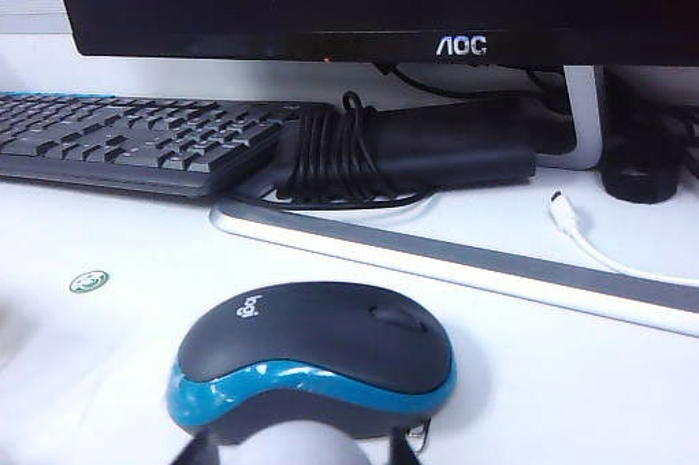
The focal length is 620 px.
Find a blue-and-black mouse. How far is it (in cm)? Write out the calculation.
Pixel: (348, 356)
Opposite edges: (174, 367), (451, 354)
Span in the image = √((451 - 174)² + (367 - 354)²) = 277 px
True span ≈ 9.1 cm
Depth = focal length · true span / span in the image = 620 · 9.1 / 277 = 20.4 cm
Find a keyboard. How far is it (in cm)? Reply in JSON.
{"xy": [193, 148], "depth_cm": 38.0}
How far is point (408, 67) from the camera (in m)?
0.399
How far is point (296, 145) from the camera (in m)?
0.363
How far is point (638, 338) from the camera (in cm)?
22.7
